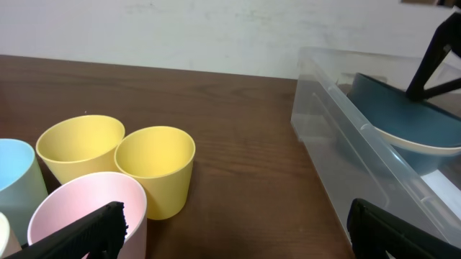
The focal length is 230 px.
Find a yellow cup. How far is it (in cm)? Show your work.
Pixel: (155, 151)
Edge pixels: (141, 129), (184, 202)
Apparent size = sqrt((184 - 141)**2 + (202 - 129)**2) = 85 px
Real size ~ 9.5 cm
Depth = focal length * real size / apparent size = 230 * 9.5 / 85 = 25.7 cm
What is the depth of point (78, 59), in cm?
57.6
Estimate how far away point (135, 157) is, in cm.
25.8
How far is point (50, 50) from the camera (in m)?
0.560
